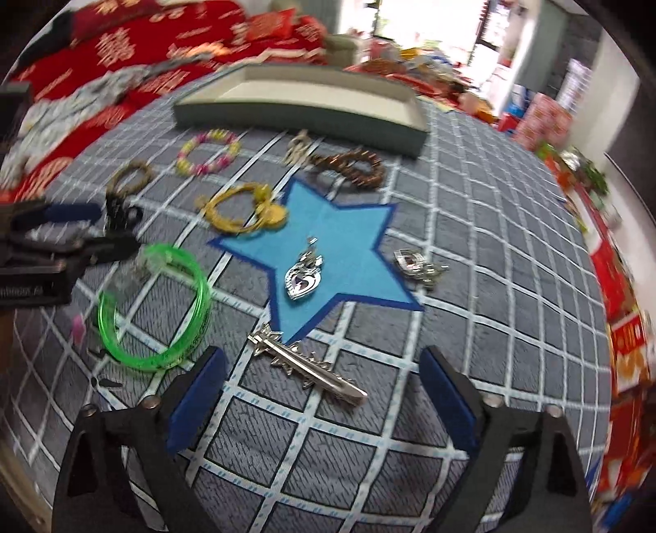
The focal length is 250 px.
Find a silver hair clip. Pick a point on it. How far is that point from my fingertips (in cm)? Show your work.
Where the fingertips would meet: at (323, 349), depth ≈ 12.9 cm
Silver hair clip: at (304, 276), depth ≈ 14.1 cm
Ahead = object depth - fingertip depth = 14.1 - 12.9 = 1.2 cm
Right of the fingertips ≈ -1.1 cm
Down from the fingertips ≈ -3.9 cm
Straight-line distance = √(ahead² + right² + down²) = √(1.2² + (-1.1)² + (-3.9)²) = 4.2 cm
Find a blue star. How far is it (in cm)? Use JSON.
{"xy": [356, 272], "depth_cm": 15.0}
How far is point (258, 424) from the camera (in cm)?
10.2
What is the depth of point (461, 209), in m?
0.195
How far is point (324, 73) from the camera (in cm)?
31.4
